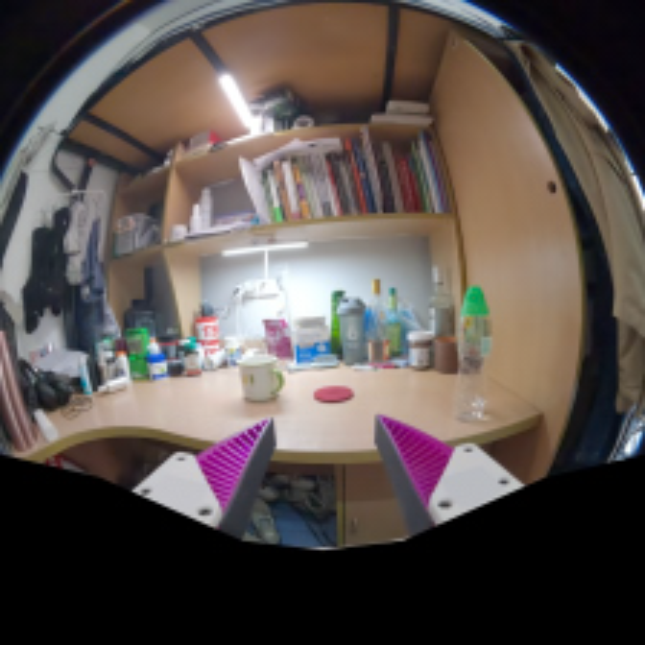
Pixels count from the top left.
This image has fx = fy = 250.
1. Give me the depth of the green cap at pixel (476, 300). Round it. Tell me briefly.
The green cap at pixel (476, 300) has a depth from the camera of 35 centimeters.
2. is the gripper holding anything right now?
no, it's open and empty
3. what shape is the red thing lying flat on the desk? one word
round
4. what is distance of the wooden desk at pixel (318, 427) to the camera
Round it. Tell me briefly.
The wooden desk at pixel (318, 427) appears at a camera distance of 41 centimeters.
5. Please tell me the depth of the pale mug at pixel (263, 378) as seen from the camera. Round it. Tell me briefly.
The depth of the pale mug at pixel (263, 378) is 54 centimeters.
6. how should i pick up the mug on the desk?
by its handle, keeping it upright
